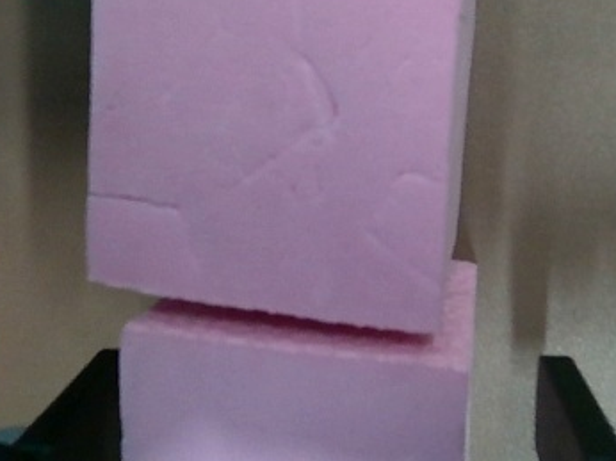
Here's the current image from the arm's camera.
(1) How much space is there between your fingertips and the pink block at (298, 433)?
1) 5 cm
2) 3 cm
Solution: 1) 5 cm
